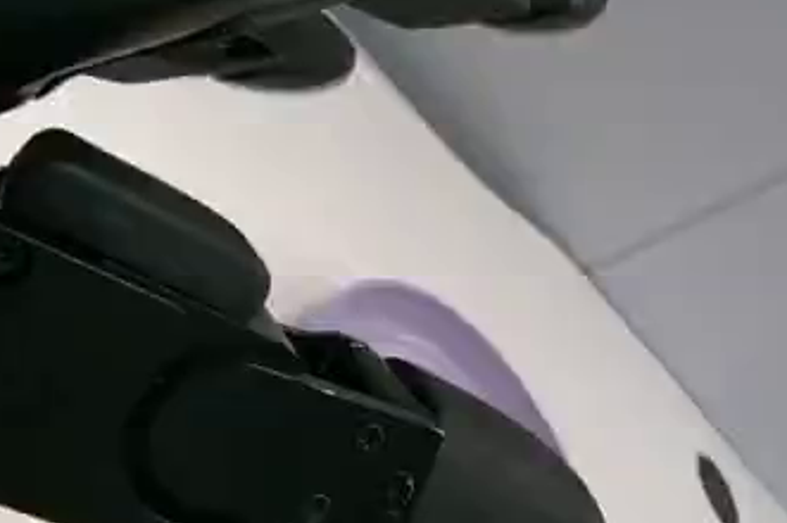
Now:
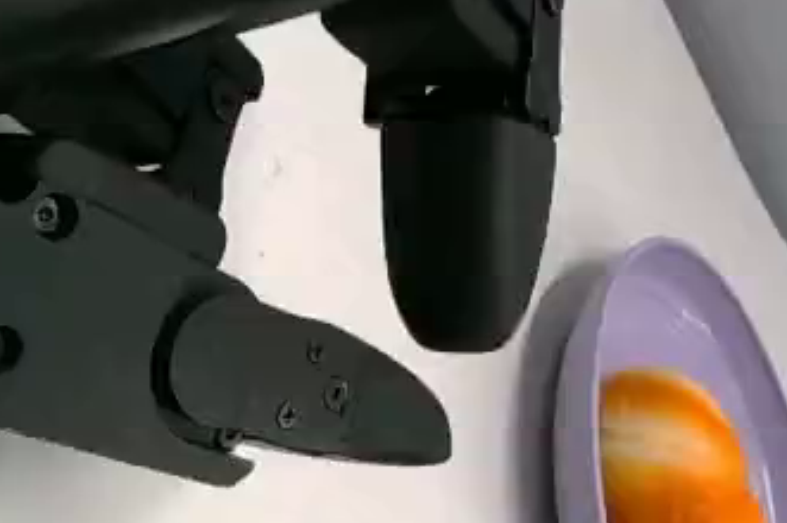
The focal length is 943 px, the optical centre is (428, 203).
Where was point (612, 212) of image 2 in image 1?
[313, 269]
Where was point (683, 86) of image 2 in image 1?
[373, 104]
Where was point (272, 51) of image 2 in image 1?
out of view
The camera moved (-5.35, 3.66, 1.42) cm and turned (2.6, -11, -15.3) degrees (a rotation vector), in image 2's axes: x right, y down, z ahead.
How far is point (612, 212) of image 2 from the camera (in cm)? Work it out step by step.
Match in image 1: (313, 269)
Lens distortion: small
Corrected for the turn = (313, 269) rotated by (-2.6, 11, 15.3) degrees = (474, 303)
Shift in x = 474 - 612 = -138 px
Pixels from centre = 474 - 428 = 46 px
Depth = (focal length * move right - pixels from centre * move ahead) / shift = (943 * (-5.35) - 46 * 1.42) / (-138) = (-5045.05 - 65.32) / (-138) = -5110.37 / (-138) = 37.0 cm
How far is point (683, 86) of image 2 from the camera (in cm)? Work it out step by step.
Match in image 1: (373, 104)
Lens distortion: small
Corrected for the turn = (373, 104) rotated by (-2.6, 11, 15.3) degrees = (575, 159)
Shift in x = 575 - 683 = -108 px
Pixels from centre = 575 - 428 = 147 px
Depth = (focal length * move right - pixels from centre * move ahead) / shift = (943 * (-5.35) - 147 * 1.42) / (-108) = (-5045.05 - 208.74) / (-108) = -5253.79 / (-108) = 48.6 cm
